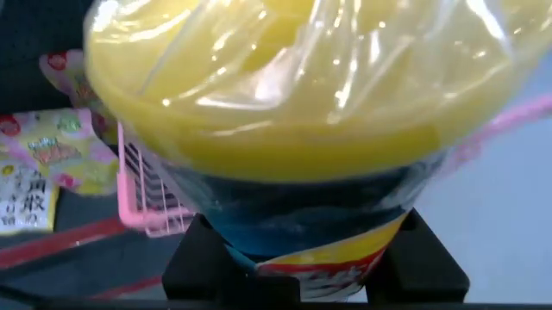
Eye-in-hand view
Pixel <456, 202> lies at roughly 45 in from the camera.
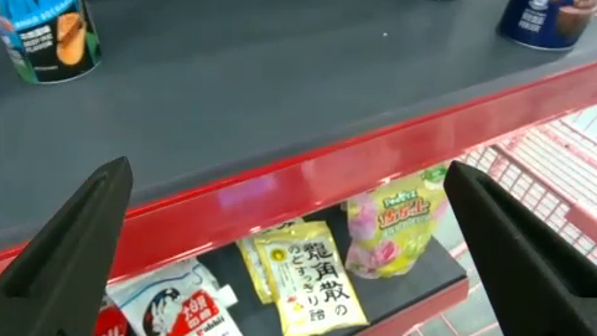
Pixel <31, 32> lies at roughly 11 in from the camera.
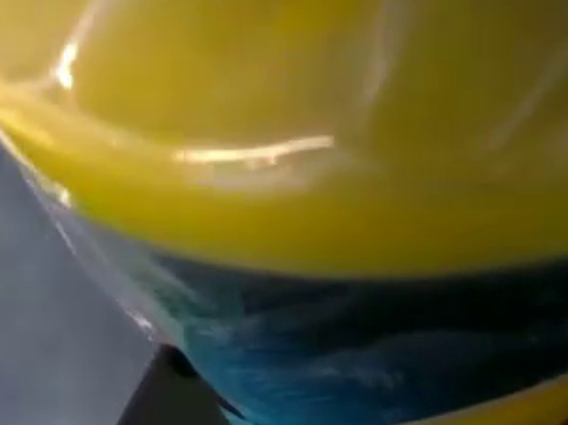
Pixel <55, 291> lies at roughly 11 in from the camera.
